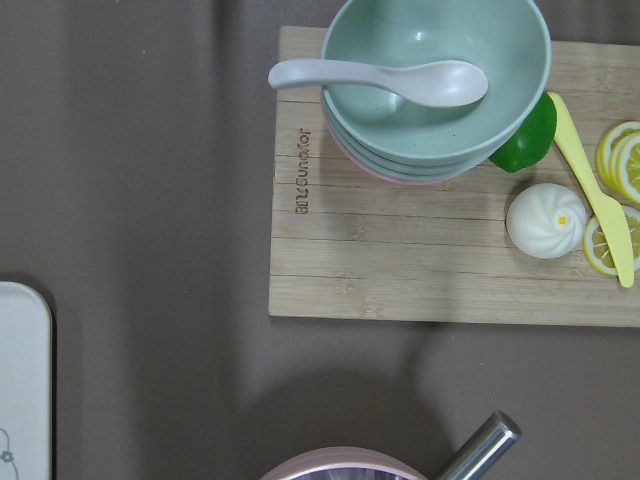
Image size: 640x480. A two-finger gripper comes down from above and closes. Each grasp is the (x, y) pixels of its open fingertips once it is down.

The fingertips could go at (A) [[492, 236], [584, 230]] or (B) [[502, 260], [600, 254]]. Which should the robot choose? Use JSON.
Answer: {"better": "A", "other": "slips"}

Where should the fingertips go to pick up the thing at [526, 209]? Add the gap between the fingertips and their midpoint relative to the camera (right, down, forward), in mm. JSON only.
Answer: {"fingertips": [[534, 173], [542, 270]], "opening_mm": 79, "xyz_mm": [177, -14, 377]}

